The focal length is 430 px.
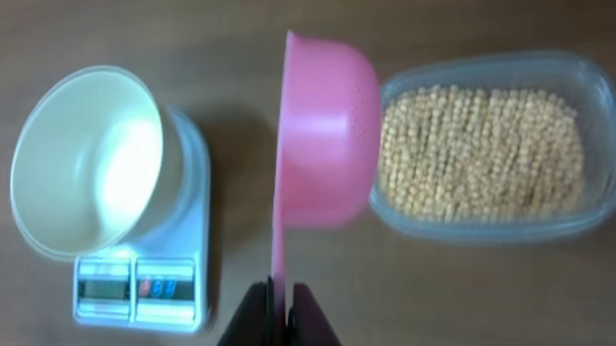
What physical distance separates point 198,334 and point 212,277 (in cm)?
5.4

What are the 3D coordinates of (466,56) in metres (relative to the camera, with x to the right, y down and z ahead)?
(0.139, -0.103, 0.377)

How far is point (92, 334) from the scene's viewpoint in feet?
1.421

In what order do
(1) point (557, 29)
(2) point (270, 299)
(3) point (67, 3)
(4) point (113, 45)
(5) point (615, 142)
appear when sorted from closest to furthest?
(2) point (270, 299) < (5) point (615, 142) < (1) point (557, 29) < (4) point (113, 45) < (3) point (67, 3)

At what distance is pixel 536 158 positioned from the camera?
12.40 inches

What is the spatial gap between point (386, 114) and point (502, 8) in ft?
0.537

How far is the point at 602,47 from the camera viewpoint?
1.139 feet

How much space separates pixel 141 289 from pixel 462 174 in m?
0.307

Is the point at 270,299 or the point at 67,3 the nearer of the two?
the point at 270,299

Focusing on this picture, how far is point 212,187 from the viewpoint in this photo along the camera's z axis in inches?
16.73

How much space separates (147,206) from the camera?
1.069ft

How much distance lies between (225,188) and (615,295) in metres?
0.324

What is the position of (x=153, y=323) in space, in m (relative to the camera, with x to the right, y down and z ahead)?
(-0.146, 0.142, 0.399)

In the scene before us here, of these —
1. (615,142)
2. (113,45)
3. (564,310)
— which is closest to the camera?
(615,142)

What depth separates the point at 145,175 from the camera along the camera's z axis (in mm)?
412

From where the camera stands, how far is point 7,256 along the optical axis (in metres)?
0.489

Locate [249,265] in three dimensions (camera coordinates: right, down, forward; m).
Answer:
(-0.056, 0.086, 0.398)

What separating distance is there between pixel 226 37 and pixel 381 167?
0.252 m

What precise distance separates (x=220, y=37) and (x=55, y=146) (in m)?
0.206

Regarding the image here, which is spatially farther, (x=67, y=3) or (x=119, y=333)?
(x=67, y=3)

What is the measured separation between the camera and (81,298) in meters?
0.425

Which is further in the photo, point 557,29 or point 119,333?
point 119,333

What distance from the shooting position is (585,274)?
0.322m
